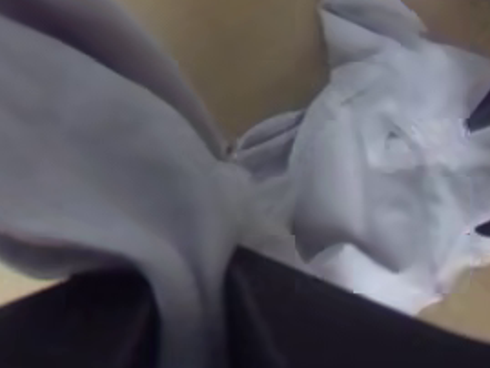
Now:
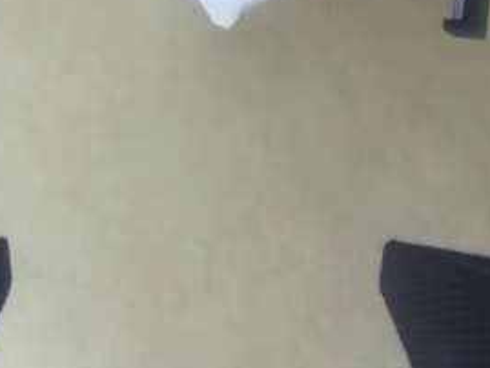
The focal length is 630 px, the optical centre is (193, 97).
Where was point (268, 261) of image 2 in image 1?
out of view
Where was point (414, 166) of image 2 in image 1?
out of view
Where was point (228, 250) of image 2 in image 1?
out of view
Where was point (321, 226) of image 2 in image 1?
out of view
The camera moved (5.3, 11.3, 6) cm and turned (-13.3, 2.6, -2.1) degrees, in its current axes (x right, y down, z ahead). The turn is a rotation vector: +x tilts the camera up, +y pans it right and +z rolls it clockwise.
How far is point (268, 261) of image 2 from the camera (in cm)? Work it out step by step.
In image 1: out of view, so can't triangulate
Depth by eye ≈ 30.1 cm
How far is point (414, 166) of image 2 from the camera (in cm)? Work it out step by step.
In image 1: out of view, so can't triangulate
Depth by eye ≈ 35.8 cm
